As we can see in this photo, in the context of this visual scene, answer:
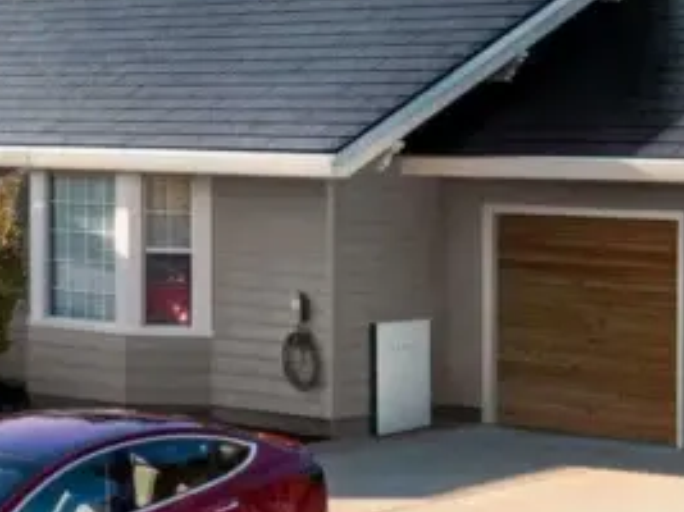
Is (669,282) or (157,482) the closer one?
(157,482)

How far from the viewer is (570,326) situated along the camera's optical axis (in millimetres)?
18978

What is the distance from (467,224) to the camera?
772 inches

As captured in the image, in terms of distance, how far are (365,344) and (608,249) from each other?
2.37m

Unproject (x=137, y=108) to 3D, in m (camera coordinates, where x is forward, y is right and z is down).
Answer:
(20.56, -2.04, -1.46)

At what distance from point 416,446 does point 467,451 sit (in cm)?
54

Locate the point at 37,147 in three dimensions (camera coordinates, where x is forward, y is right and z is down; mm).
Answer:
(20513, -3028, -1081)

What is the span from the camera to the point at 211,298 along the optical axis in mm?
19660

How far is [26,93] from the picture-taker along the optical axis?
2210cm

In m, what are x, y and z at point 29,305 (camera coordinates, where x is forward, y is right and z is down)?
(20.97, -3.17, 0.51)

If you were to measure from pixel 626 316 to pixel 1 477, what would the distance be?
28.8ft

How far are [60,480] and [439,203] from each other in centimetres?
925

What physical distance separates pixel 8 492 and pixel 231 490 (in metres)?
1.48

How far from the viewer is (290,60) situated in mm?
20441

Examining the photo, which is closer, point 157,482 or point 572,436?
point 157,482

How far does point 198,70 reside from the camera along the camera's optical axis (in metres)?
21.0

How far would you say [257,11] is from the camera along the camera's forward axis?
2198 centimetres

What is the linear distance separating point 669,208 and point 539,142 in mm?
1338

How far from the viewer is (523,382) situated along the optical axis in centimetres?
1942

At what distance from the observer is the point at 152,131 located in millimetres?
19888
